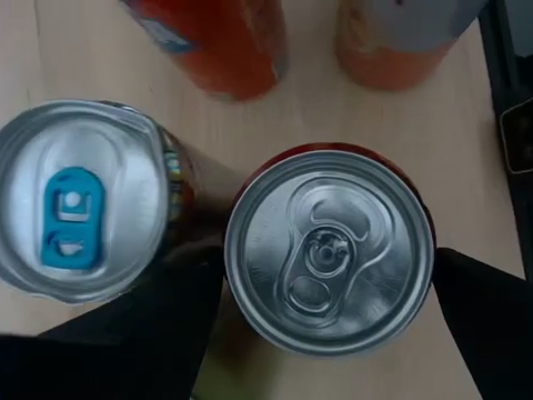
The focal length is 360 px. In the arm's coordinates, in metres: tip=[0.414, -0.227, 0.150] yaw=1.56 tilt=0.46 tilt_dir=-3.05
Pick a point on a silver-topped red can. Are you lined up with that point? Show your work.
Silver-topped red can: at (329, 251)
Spot straight below the gripper: (332, 266)
Gap right in the picture ≈ -0.001 m
Gap up in the picture ≈ 0.004 m
Picture right, in the arm's axes = (cos(yaw), sin(yaw)) = (cos(1.56), sin(1.56)) = (0.011, 1.000)
Picture up, in the arm's axes = (-sin(yaw), cos(yaw)) = (-1.000, 0.011)
Move = gap right * picture right + gap up * picture up = -0.001 * (0.011, 1.000) + 0.004 * (-1.000, 0.011) = (-0.004, -0.001) m
Target = tip + move = (0.414, -0.227) + (-0.004, -0.001) = (0.410, -0.228) m
Length of the move = sqrt((-0.004)^2 + (-0.001)^2) = 0.004 m
Lined up (within 0.02 m)? 0.004 < 0.02, so yes
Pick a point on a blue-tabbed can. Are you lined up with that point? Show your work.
Blue-tabbed can: at (72, 201)
Spot straight below the gripper: (332, 266)
Gap right in the picture ≈ -0.064 m
Gap up in the picture ≈ 0.016 m
Picture right, in the arm's axes = (cos(yaw), sin(yaw)) = (cos(1.56), sin(1.56)) = (0.011, 1.000)
Picture up, in the arm's axes = (-sin(yaw), cos(yaw)) = (-1.000, 0.011)
Move = gap right * picture right + gap up * picture up = -0.064 * (0.011, 1.000) + 0.016 * (-1.000, 0.011) = (-0.017, -0.064) m
Target = tip + move = (0.414, -0.227) + (-0.017, -0.064) = (0.397, -0.291) m
Length of the move = sqrt((-0.017)^2 + (-0.064)^2) = 0.066 m
Lined up (within 0.02 m)? 0.066 >= 0.02, so no
